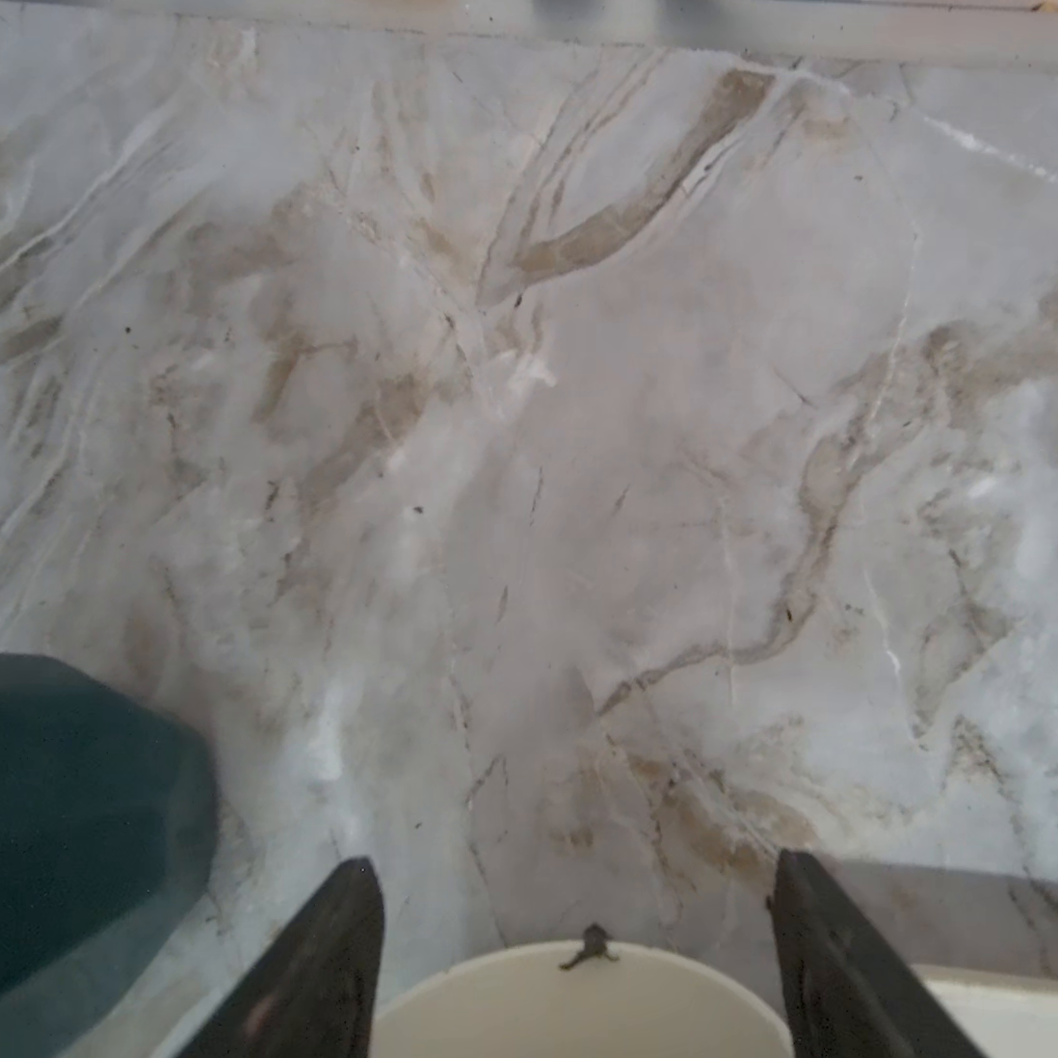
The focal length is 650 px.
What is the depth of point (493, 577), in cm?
15.7
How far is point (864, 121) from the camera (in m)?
0.166
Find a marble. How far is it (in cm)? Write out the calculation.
Pixel: (676, 464)
Edges: (596, 48), (596, 920)
Apparent size = 920 − 48 = 872 px
Physical size ≈ 20.6 cm
Distance from the camera = focal length × physical size / apparent size = 650 × 20.6 / 872 = 15.4 cm
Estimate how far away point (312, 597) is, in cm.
16.0
